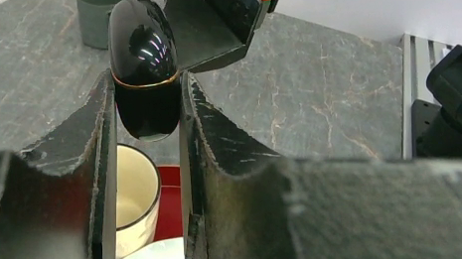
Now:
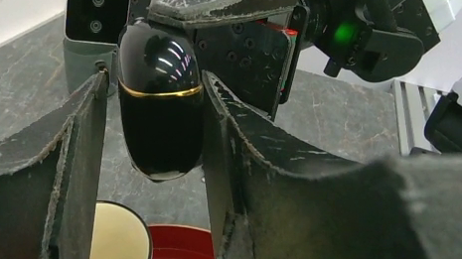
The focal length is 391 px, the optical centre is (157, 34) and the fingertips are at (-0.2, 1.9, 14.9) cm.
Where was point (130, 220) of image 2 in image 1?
[142, 161]
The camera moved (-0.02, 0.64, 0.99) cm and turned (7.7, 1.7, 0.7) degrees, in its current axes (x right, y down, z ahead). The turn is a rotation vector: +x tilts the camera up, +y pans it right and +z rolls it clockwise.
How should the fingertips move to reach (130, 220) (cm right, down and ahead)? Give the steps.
Same point in image 1: (142, 161)
Lens distortion: small
Without the rotation = (142, 161) rotated by (-7.7, -1.7, -0.7) degrees = (131, 223)
Parallax in y = 223 - 220 = 3 px, too small to triangulate
Depth ≈ 32.8 cm
Right of the camera ≈ -2.3 cm
Down from the camera ≈ 15.8 cm
Offset = (right, down, depth) - fingertips = (-2.3, 15.8, 32.8) - (-0.2, 1.9, 14.9) = (-2.1, 13.9, 17.9) cm
Would closing now pinch that exact spot? no
